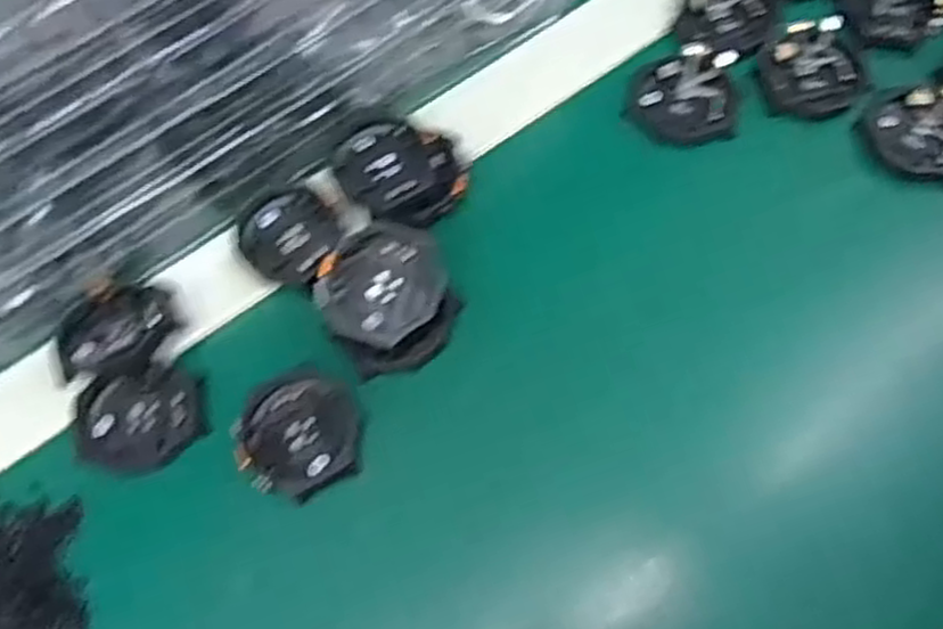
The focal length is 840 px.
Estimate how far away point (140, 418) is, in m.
0.35
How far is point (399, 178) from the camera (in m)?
0.38
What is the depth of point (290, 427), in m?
0.34
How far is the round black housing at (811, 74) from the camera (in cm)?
40.7
